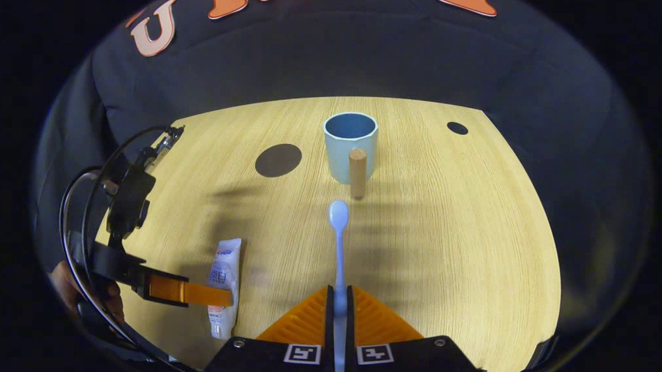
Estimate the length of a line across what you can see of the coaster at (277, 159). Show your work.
Actual size ~ 9.6 cm
Edge pixels: (255, 169), (301, 152)
Size in pixels = sqrt((301 - 255)**2 + (169 - 152)**2) = 49 px
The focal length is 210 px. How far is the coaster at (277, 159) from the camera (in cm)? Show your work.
Distance from the camera = focal length * actual size / size in pixels = 210 * 9.6 / 49 = 41.1 cm
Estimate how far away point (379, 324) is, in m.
0.091
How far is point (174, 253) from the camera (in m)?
0.275
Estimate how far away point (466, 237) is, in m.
0.257
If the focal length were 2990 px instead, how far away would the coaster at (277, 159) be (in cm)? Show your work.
Distance from the camera = focal length * actual size / size in pixels = 2990 * 9.6 / 49 = 585.8 cm
